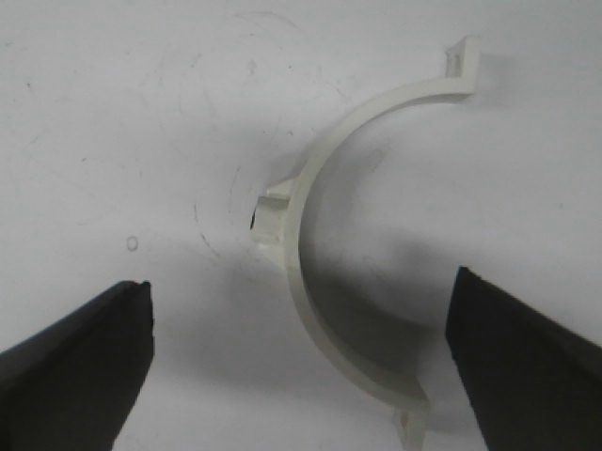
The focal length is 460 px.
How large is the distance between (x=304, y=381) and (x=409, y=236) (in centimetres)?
7.0

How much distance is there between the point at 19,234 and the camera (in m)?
0.181

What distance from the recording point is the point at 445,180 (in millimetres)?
180

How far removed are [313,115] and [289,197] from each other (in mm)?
34

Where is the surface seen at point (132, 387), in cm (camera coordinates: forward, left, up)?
(9.6, 3.5, -3.8)

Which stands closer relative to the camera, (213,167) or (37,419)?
(37,419)

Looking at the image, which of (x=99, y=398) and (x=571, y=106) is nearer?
(x=99, y=398)

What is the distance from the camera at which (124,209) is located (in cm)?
18.1

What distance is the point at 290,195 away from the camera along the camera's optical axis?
171mm

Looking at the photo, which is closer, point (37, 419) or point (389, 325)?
point (37, 419)

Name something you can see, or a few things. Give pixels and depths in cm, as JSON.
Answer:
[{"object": "white worktop", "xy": [114, 113], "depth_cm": 18.0}]

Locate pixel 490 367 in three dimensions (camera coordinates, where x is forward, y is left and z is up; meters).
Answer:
(0.093, -0.038, -0.033)

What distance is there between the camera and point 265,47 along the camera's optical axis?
7.04 inches

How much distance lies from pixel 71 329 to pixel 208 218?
103 mm

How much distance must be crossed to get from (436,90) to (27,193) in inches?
6.32

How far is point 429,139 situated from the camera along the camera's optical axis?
18.0 cm

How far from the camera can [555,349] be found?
7.4 cm

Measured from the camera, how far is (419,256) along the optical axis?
0.181 meters
